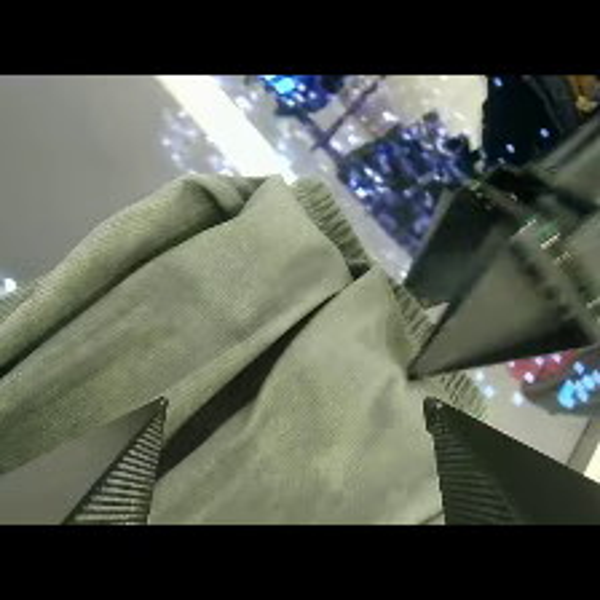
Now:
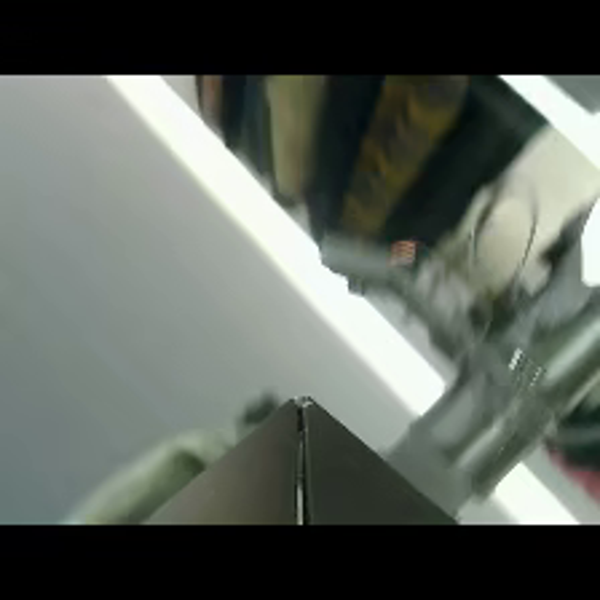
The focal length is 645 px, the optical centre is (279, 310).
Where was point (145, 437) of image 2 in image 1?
[53, 234]
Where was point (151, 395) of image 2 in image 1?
[56, 183]
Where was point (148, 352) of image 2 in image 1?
[49, 130]
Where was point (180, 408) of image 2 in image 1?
[94, 201]
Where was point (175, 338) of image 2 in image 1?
[82, 116]
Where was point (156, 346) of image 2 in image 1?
[59, 124]
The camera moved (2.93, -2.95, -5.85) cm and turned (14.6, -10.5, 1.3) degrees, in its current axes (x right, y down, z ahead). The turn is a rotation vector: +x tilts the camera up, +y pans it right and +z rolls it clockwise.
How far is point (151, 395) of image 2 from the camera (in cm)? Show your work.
Match in image 1: (56, 183)
Lens distortion: small
Corrected for the turn = (56, 183) rotated by (-14.6, 10.5, -1.3) degrees = (184, 355)
Parallax in y = 355 − 395 = -40 px
Pixels from centre = 355 − 310 = 45 px
Depth = (focal length × move down − pixels from centre × move ahead) ÷ parallax = (645 × (-2.95) − 45 × (-5.85)) ÷ (-40) = (-1902.75 − (-263.25)) ÷ (-40) = -1639.5 ÷ (-40) = 41.0 cm
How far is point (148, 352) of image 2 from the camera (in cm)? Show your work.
Match in image 1: (49, 130)
Lens distortion: small
Corrected for the turn = (49, 130) rotated by (-14.6, 10.5, -1.3) degrees = (180, 307)
Parallax in y = 307 − 352 = -45 px
Pixels from centre = 307 − 310 = -3 px
Depth = (focal length × move down − pixels from centre × move ahead) ÷ parallax = (645 × (-2.95) − (-3) × (-5.85)) ÷ (-45) = (-1902.75 − 17.55) ÷ (-45) = -1920.3 ÷ (-45) = 42.7 cm
